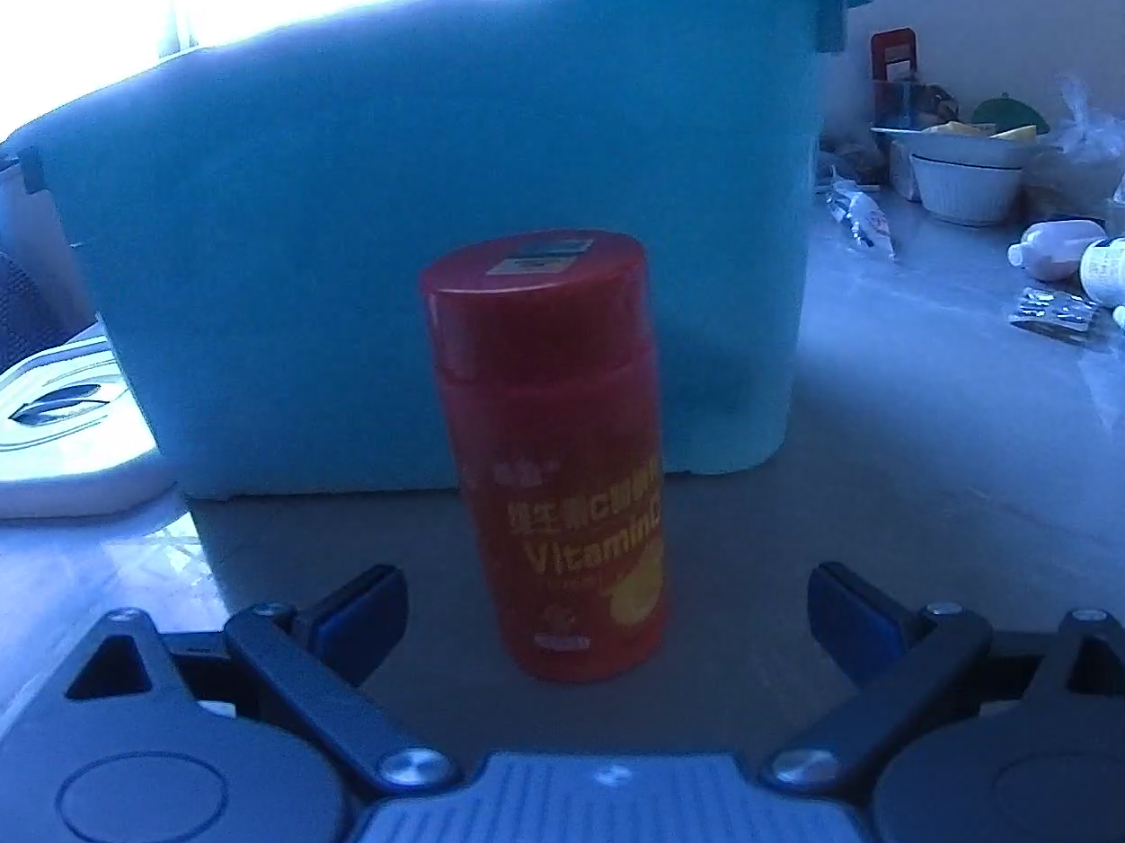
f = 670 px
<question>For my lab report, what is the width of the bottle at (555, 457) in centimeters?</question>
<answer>4.5 cm</answer>
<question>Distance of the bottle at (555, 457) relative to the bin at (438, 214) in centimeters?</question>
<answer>9.4 cm</answer>
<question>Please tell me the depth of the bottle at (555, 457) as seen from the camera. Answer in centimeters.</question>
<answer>13.5 cm</answer>
